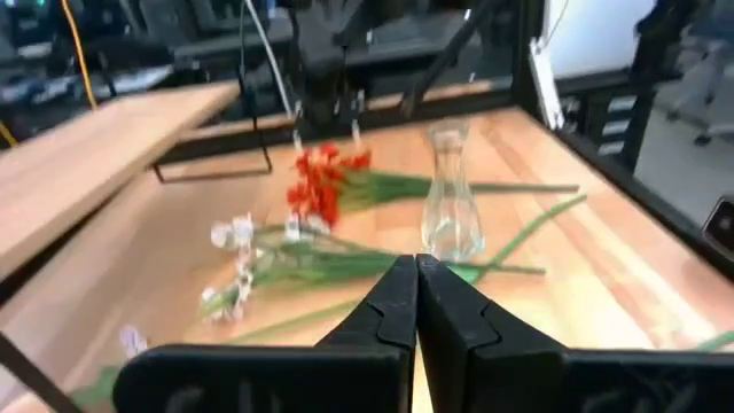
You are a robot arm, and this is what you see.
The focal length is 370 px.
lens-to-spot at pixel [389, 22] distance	32cm
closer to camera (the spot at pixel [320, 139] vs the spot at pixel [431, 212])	the spot at pixel [431, 212]
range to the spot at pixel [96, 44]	197cm
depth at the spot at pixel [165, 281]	41cm
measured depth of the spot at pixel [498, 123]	64cm
